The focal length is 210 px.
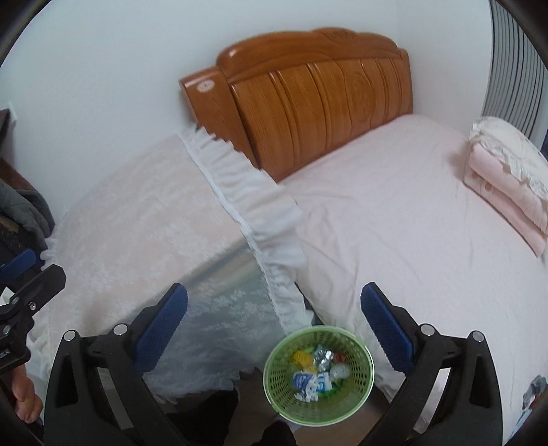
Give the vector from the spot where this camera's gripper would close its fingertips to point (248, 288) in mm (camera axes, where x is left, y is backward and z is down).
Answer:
(46, -239, 75)

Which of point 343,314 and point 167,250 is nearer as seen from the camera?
point 167,250

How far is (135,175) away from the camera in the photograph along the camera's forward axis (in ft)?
1.647

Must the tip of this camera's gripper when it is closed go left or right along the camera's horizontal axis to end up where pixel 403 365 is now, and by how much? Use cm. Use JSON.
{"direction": "right", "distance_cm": 4.9}

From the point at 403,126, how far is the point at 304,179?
0.845 metres

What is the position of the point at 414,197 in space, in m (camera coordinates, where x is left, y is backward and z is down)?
(-0.545, -0.684, -0.110)

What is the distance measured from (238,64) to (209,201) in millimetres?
520

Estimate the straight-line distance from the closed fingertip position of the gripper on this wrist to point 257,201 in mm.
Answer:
214

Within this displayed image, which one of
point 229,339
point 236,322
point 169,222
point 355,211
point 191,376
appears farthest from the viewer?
point 355,211

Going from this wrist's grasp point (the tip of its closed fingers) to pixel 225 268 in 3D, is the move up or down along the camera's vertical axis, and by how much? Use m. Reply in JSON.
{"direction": "down", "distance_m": 0.030}

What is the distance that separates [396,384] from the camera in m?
0.374

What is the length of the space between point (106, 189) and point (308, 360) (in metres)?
0.826

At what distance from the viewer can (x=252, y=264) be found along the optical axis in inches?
13.46

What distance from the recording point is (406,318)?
0.235 feet

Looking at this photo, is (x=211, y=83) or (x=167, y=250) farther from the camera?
(x=211, y=83)

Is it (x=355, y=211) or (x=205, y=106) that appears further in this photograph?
(x=355, y=211)

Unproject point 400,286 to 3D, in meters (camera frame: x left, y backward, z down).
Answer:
(-0.354, -0.496, 0.171)

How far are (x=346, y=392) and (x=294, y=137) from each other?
0.878 m

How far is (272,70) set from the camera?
60.0cm

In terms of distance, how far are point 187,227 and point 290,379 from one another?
572 millimetres

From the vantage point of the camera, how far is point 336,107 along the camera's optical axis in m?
0.778

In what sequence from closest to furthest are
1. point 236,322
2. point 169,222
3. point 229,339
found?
1. point 169,222
2. point 236,322
3. point 229,339

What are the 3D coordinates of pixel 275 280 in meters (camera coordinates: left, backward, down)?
(-0.003, -0.384, 0.102)

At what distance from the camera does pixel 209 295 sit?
0.335 m

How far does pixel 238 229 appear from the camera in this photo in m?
0.307

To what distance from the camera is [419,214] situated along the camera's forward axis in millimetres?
635

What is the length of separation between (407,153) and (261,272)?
3.156ft
